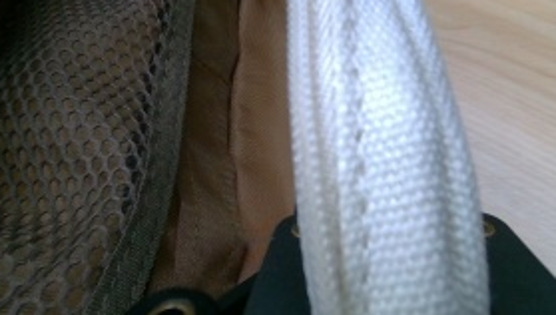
From where the camera stands, is point x=483, y=54 or point x=519, y=296 closer? Tell me briefly.
That would be point x=519, y=296.
the depth at point x=493, y=188? Roughly is fine. Tell me briefly.
Somewhere near 17 centimeters.
Can you tell how far point x=507, y=192 is from the camera? Roughly is fine. Tell me briefly.
About 17 centimeters.
Can you tell how far point x=507, y=214 is from the camera? Roughly is fine. Tell me briefly.
It's roughly 17 centimeters from the lens.
